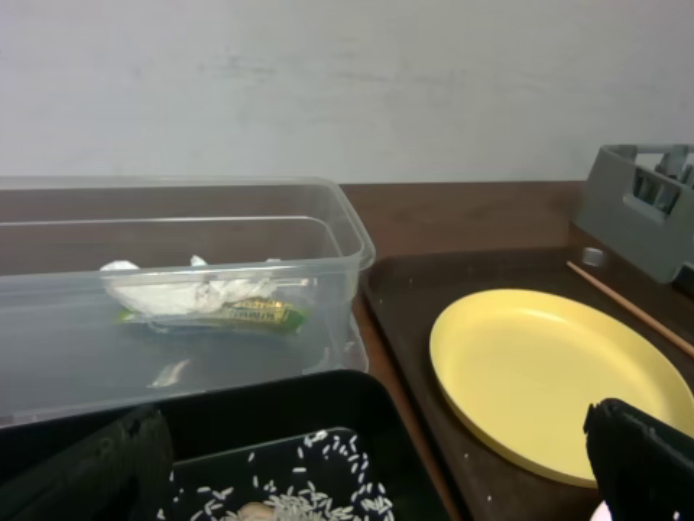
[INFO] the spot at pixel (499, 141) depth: 65 cm
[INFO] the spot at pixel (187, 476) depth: 26 cm
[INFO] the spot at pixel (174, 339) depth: 28 cm
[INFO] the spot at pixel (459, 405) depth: 30 cm
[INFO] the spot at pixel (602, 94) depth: 66 cm
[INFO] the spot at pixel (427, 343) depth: 37 cm
